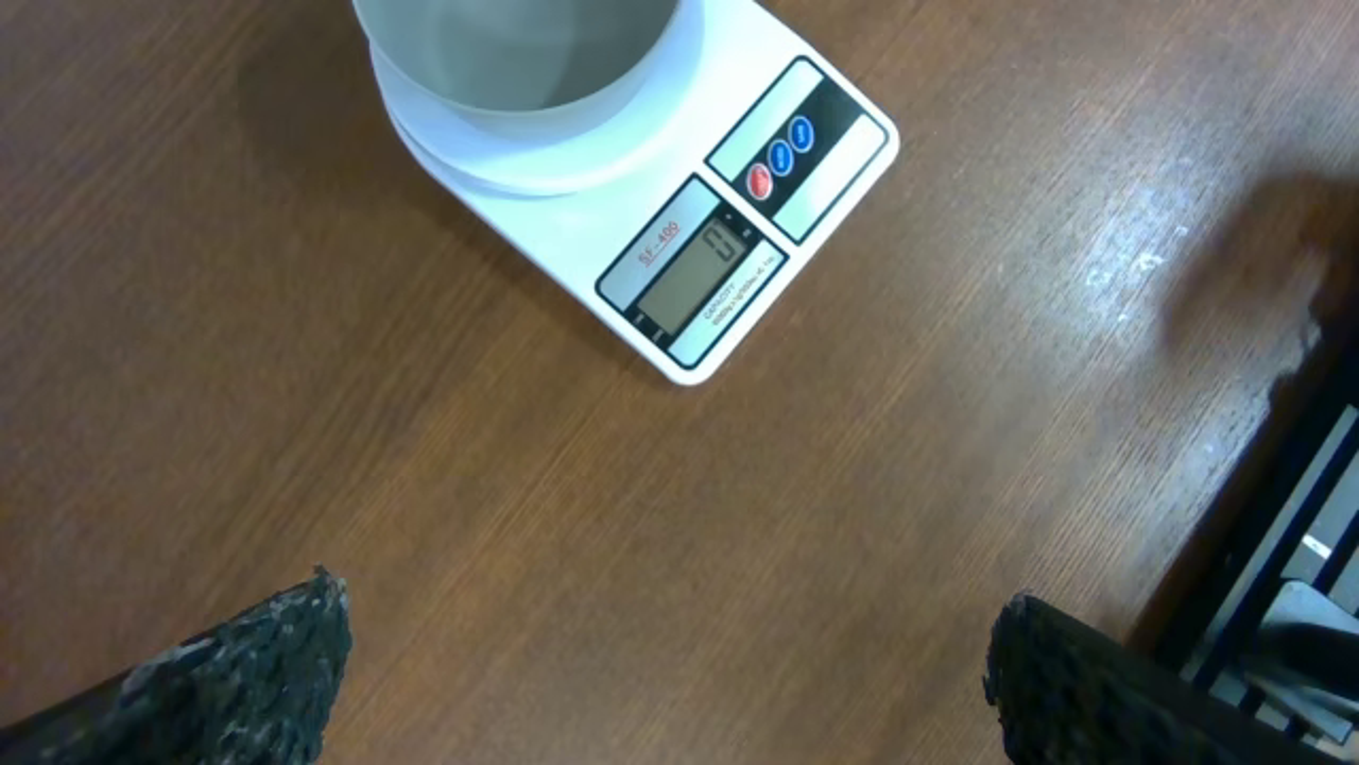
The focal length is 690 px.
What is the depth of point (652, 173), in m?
0.296
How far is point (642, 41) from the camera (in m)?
0.277
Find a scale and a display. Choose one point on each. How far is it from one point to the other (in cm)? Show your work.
Scale: at (672, 209), depth ≈ 29.5 cm
Display: at (714, 251), depth ≈ 29.7 cm
Gap in the image plane ≈ 2.6 cm
Depth gap = 29.7 - 29.5 = 0.2 cm
Distance = √(gap in the image plane² + depth gap²) = √(2.6² + 0.2²) = 2.6 cm
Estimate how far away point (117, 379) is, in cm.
30.5
